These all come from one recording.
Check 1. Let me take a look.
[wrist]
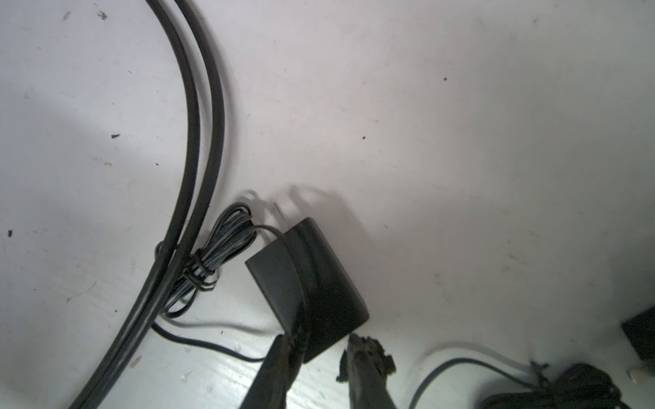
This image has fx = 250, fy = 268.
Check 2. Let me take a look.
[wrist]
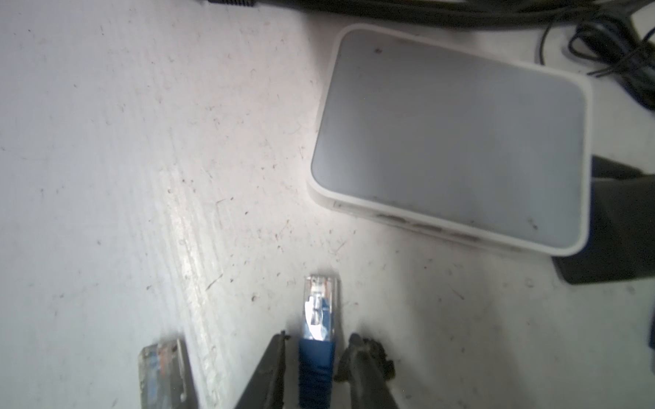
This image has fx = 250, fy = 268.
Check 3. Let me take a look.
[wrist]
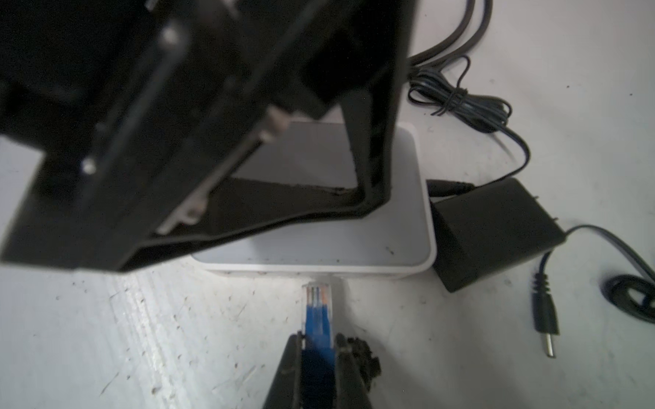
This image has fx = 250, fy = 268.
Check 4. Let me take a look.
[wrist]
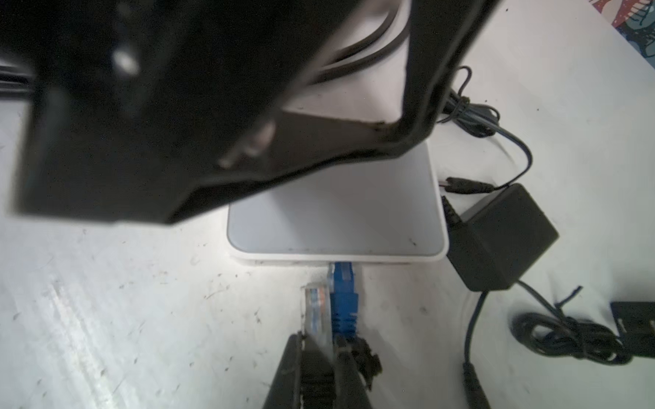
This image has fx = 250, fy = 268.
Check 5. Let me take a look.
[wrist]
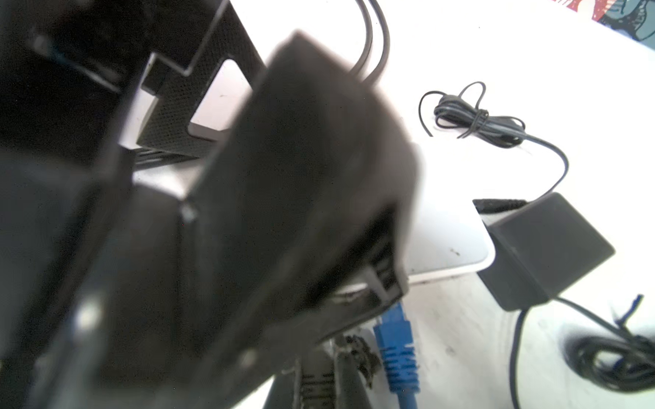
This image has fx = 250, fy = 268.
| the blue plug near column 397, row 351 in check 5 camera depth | 9.5 cm |
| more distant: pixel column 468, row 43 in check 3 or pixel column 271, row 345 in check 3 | pixel column 468, row 43 in check 3 |
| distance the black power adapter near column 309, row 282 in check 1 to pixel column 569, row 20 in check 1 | 19.0 cm |
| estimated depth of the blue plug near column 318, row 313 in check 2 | 9.6 cm |
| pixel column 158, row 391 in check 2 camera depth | 8.8 cm |
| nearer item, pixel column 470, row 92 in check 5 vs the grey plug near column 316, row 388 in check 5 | the grey plug near column 316, row 388 in check 5 |
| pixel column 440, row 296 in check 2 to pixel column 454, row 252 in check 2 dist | 1.9 cm |
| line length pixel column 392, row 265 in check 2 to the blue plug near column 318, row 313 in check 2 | 3.8 cm |
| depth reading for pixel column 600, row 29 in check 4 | 29.3 cm |
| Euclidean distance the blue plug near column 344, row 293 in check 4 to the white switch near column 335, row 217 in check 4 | 3.1 cm |
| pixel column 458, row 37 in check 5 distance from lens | 24.7 cm |
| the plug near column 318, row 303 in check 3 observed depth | 9.6 cm |
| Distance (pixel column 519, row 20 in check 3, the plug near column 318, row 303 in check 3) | 27.4 cm |
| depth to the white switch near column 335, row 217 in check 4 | 11.0 cm |
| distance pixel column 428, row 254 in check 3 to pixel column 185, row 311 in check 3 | 10.7 cm |
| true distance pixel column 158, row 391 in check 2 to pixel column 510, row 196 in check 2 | 14.6 cm |
